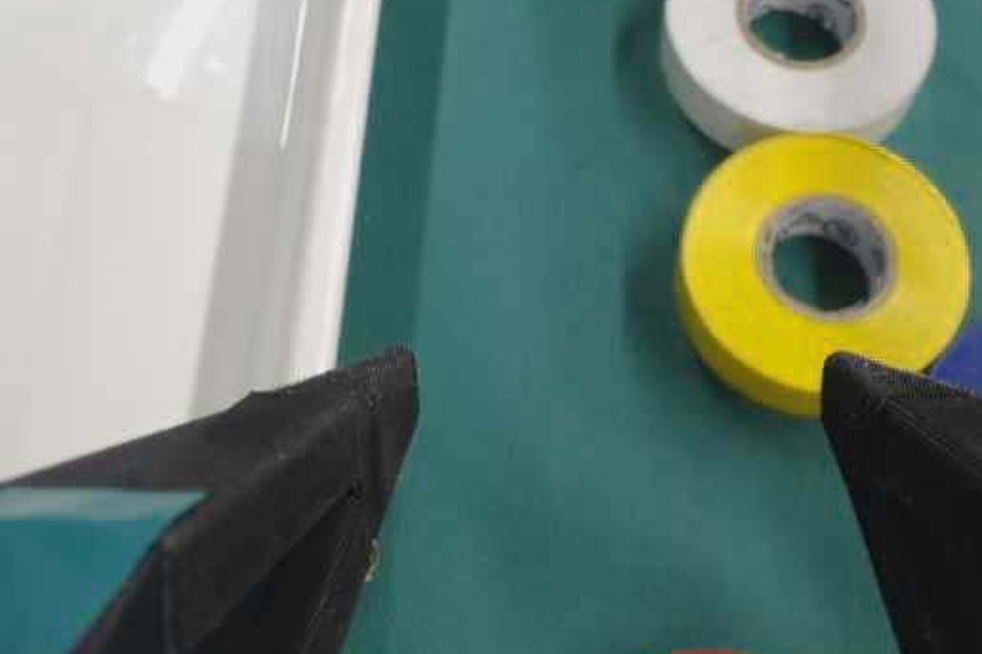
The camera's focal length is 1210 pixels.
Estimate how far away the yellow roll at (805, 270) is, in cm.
31.9
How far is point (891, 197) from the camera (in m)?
0.31
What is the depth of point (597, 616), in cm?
28.6
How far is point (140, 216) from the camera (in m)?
0.32
